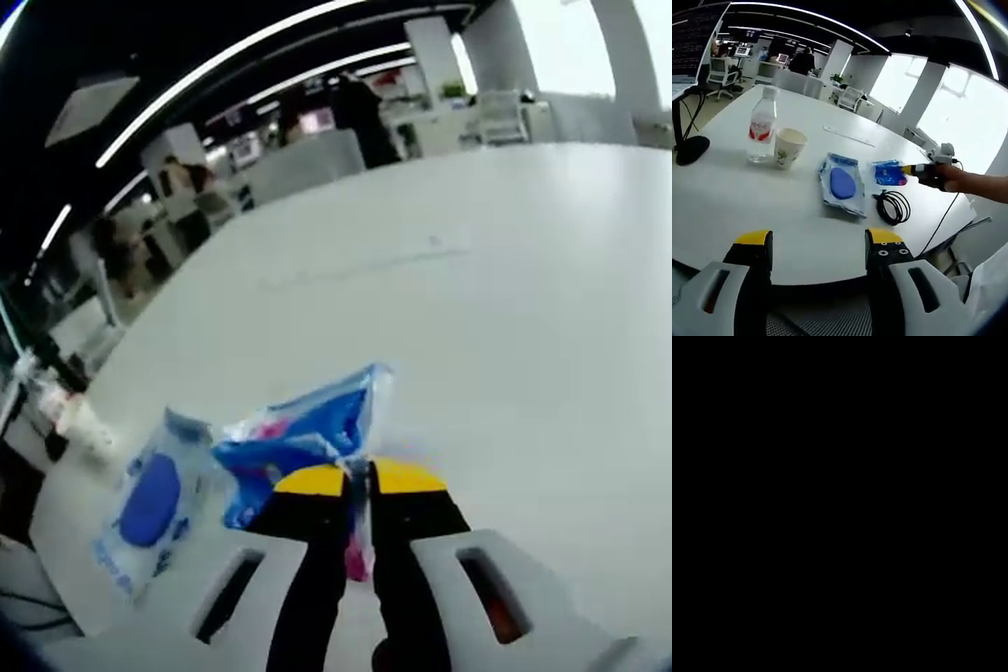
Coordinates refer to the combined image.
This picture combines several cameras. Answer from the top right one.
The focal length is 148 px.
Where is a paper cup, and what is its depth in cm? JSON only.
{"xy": [788, 147], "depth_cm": 30.6}
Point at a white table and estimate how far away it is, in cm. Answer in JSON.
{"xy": [731, 203], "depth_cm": 22.6}
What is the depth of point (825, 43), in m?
4.676
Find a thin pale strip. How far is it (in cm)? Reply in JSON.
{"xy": [846, 136], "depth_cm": 69.5}
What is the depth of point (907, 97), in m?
2.864
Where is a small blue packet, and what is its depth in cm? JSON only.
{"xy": [888, 173], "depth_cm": 45.2}
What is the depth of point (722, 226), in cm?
18.7
